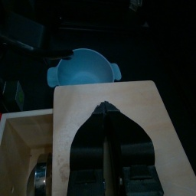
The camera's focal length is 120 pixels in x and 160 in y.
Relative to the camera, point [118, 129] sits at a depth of 8.8 cm.
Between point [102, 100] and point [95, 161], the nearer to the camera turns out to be point [95, 161].
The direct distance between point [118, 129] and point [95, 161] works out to 2.6 cm.
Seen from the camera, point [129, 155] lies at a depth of 7.1 cm.
